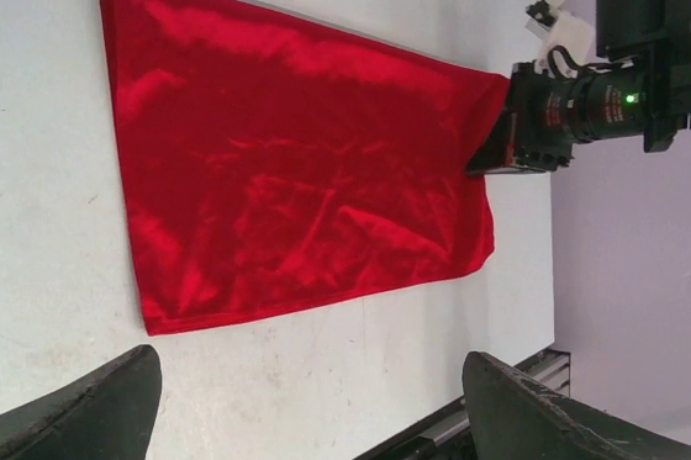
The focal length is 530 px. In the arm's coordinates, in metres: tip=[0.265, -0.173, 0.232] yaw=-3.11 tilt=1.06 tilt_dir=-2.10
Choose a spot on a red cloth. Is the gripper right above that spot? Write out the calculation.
Red cloth: pixel (301, 132)
Going straight down, the gripper lands at: (50, 316)
Gap right in the image ≈ 0.196 m
Gap up in the image ≈ 0.139 m
Image right, in the arm's axes = (cos(yaw), sin(yaw)) = (cos(-3.11), sin(-3.11)) = (-1.000, -0.032)
Image up, in the arm's axes = (-sin(yaw), cos(yaw)) = (0.032, -1.000)
Move = gap right × image right + gap up × image up = 0.196 × (-1.000, -0.032) + 0.139 × (0.032, -1.000) = (-0.192, -0.145) m
Goal = tip + move = (0.265, -0.173) + (-0.192, -0.145) = (0.073, -0.318) m
Length of the move = √((-0.192)² + (-0.145)²) = 0.241 m
Lined up (within 0.02 m)? 0.241 ≥ 0.02, so no
